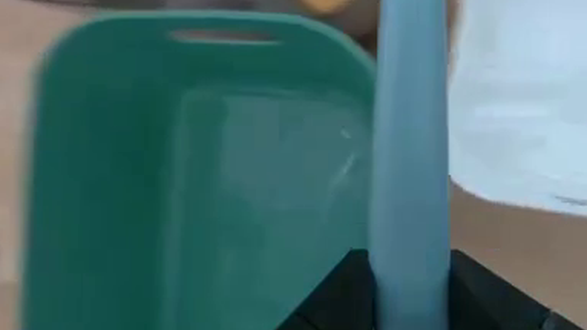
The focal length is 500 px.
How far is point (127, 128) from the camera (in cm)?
24.1
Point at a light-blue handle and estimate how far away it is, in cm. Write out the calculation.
Position in the image: (409, 120)
Endpoints: (374, 128), (446, 128)
Span in pixels = 446 - 374 = 72 px
Physical span ≈ 1.4 cm
Distance = focal length · physical span / span in pixels = 500 · 1.4 / 72 = 9.7 cm
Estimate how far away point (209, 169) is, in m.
0.265
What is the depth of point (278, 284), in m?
0.259
